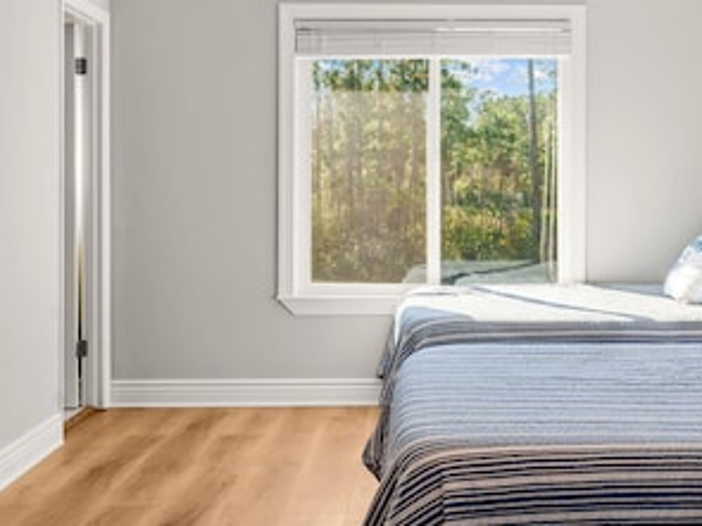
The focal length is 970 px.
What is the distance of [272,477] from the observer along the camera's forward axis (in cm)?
407

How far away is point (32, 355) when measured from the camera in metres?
4.35

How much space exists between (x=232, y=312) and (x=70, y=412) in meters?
0.94

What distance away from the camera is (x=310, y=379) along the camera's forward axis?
533 cm

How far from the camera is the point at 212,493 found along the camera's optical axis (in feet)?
12.7

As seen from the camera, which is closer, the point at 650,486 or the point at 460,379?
the point at 650,486

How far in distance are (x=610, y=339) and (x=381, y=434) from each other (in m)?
0.86

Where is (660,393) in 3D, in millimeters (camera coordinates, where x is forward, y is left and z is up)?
(2478, -799, -338)

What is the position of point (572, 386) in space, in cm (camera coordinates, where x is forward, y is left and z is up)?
(256, -59, -33)

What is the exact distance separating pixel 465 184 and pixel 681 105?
125cm

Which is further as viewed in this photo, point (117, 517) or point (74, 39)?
point (74, 39)

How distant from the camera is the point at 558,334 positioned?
132 inches

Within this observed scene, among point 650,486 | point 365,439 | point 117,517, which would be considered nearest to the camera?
point 650,486

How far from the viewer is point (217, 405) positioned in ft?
17.5

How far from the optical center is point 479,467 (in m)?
2.07

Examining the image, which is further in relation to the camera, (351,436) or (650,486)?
(351,436)

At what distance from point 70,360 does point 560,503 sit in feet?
12.4

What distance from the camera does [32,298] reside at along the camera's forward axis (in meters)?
4.33

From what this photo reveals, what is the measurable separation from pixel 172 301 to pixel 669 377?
324cm

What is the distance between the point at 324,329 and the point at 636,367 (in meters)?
2.70

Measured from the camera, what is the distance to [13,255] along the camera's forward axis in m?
4.11

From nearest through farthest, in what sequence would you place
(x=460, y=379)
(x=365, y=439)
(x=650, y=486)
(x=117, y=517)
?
(x=650, y=486) < (x=460, y=379) < (x=117, y=517) < (x=365, y=439)

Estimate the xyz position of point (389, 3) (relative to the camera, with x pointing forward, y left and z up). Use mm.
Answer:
(5138, -204, 1393)
